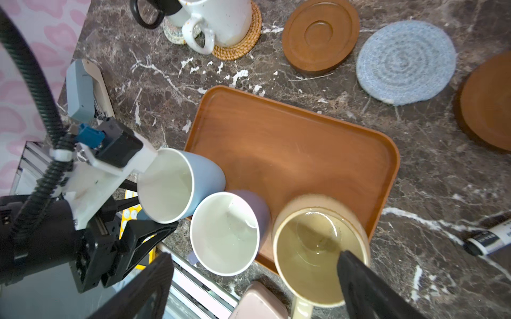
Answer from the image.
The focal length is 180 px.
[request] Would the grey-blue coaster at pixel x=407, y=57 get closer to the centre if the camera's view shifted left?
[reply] No
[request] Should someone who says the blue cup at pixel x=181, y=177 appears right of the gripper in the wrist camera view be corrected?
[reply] Yes
